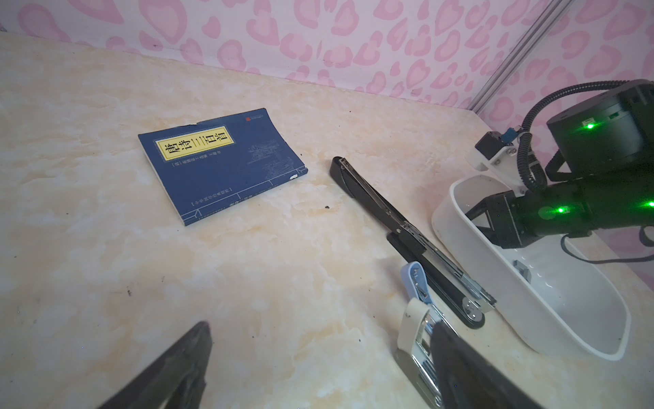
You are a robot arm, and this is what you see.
Query: Teleop check — nudging the hand 40 cm forward, would it still be short of the blue book? Answer yes or no.
Result: no
Query: Is the blue book to the gripper's left or to its right?
Result: left
